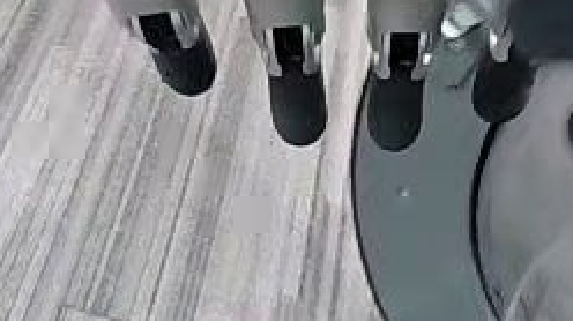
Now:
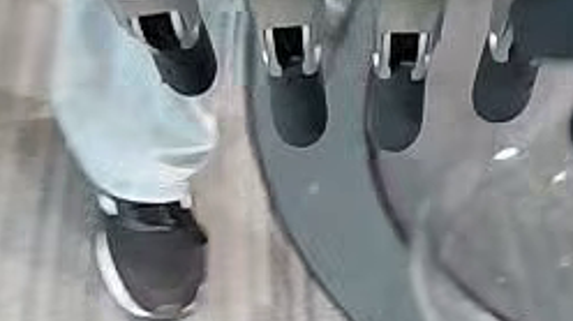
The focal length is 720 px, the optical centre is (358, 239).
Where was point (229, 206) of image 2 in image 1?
[271, 189]
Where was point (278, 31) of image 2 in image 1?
on the gripper
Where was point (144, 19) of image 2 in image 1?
on the gripper
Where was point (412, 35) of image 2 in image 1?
on the gripper
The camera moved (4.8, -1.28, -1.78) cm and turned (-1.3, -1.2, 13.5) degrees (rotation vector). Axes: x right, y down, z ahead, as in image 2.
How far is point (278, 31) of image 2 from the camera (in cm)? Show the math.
Same point in image 1: it moves with the camera, so can't triangulate
Depth by eye ≈ 13.2 cm
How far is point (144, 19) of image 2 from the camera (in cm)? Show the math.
Same point in image 1: it moves with the camera, so can't triangulate
Depth by eye ≈ 12.2 cm
